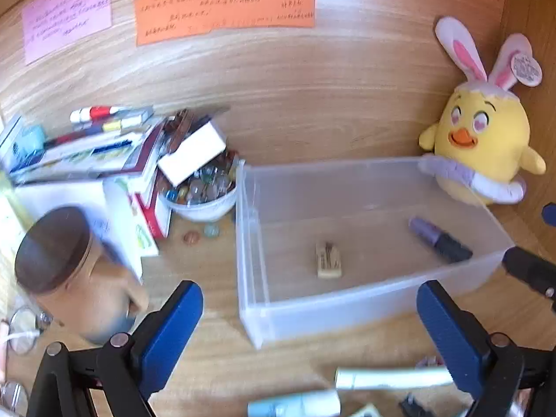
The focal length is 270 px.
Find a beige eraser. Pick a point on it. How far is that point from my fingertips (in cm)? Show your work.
Where the fingertips would meet: at (309, 278), depth ≈ 13.1 cm
Beige eraser: at (329, 260), depth ≈ 27.2 cm
Forward = object depth - fingertip depth = 27.2 - 13.1 = 14.1 cm
Right of the fingertips ≈ 2.0 cm
Down from the fingertips ≈ 1.9 cm
Straight-line distance = √(forward² + right² + down²) = √(14.1² + 2.0² + 1.9²) = 14.4 cm
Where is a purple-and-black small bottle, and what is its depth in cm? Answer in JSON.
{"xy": [439, 239], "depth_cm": 28.7}
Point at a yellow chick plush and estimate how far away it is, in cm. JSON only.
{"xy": [481, 143], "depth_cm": 29.1}
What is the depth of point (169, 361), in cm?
7.1
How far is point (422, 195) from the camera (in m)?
0.359
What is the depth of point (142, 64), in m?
0.240
